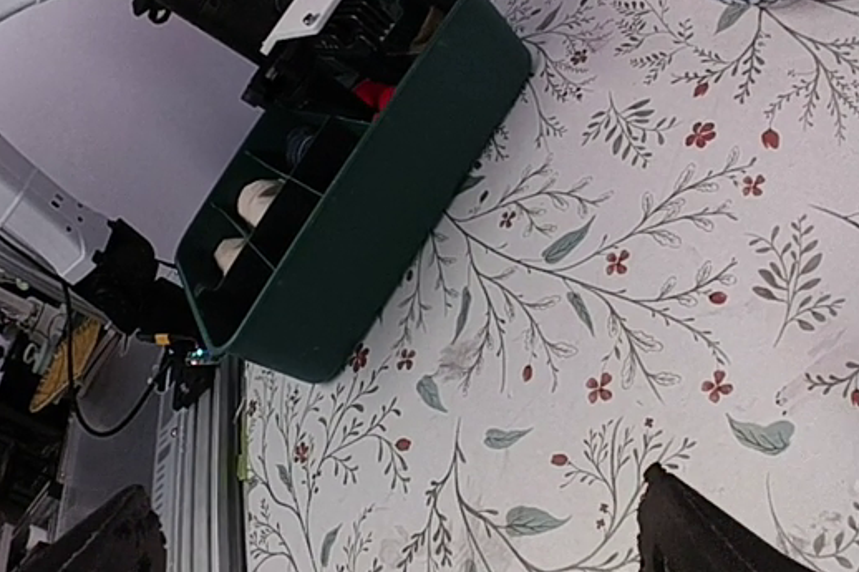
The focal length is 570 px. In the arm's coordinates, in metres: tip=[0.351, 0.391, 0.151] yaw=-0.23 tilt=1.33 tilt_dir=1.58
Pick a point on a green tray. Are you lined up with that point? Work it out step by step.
Green tray: pixel (325, 259)
Where the gripper would land if lowered straight down: (665, 569)
Gap right in the picture ≈ -0.133 m
Gap up in the picture ≈ 0.202 m
Picture right, in the arm's axes = (cos(yaw), sin(yaw)) = (cos(-0.23), sin(-0.23)) = (0.974, -0.228)
Picture up, in the arm's axes = (-sin(yaw), cos(yaw)) = (0.228, 0.974)
Move = gap right × picture right + gap up × picture up = -0.133 × (0.974, -0.228) + 0.202 × (0.228, 0.974) = (-0.083, 0.227) m
Goal = tip + move = (0.351, 0.391) + (-0.083, 0.227) = (0.268, 0.618) m
Length of the move = √((-0.083)² + 0.227²) = 0.242 m
Lined up (within 0.02 m)? 0.242 ≥ 0.02, so no
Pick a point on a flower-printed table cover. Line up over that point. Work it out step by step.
Flower-printed table cover: pixel (667, 274)
Where the gripper would land if lowered straight down: (665, 569)
Gap right in the picture ≈ 0.036 m
Gap up in the picture ≈ 0.121 m
Picture right, in the arm's axes = (cos(yaw), sin(yaw)) = (cos(-0.23), sin(-0.23)) = (0.974, -0.228)
Picture up, in the arm's axes = (-sin(yaw), cos(yaw)) = (0.228, 0.974)
Move = gap right × picture right + gap up × picture up = 0.036 × (0.974, -0.228) + 0.121 × (0.228, 0.974) = (0.063, 0.110) m
Goal = tip + move = (0.351, 0.391) + (0.063, 0.110) = (0.414, 0.501) m
Length of the move = √(0.063² + 0.110²) = 0.127 m
Lined up before the move (within 0.02 m)? 0.127 ≥ 0.02, so no
